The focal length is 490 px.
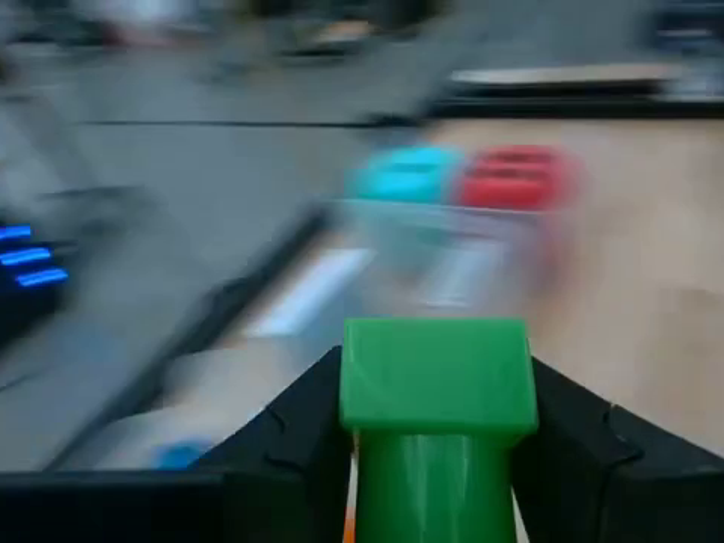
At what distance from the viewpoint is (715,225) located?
38.2 centimetres

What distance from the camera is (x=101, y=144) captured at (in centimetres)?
384.0

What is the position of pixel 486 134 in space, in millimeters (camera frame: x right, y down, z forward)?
(153, -168, 601)

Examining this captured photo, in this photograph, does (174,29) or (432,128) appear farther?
(174,29)

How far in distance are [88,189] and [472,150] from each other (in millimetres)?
3028

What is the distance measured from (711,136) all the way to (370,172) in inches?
14.14

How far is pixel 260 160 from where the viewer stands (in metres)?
2.921

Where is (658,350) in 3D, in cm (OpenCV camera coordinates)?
(18.9, 5.1, 30.6)

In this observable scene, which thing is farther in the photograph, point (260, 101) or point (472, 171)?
point (260, 101)

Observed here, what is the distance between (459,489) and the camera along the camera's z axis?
0.238 ft

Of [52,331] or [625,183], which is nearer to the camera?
[625,183]

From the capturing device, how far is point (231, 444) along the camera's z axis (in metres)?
0.065

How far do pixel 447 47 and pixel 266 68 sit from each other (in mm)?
1728

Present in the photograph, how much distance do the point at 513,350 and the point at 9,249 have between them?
97.98 inches

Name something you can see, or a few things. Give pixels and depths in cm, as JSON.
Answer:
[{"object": "green brick", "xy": [439, 395], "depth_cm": 7.6}]

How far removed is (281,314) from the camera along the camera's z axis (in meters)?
0.314

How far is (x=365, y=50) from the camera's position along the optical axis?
159.63 inches

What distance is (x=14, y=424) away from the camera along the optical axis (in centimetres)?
166.2
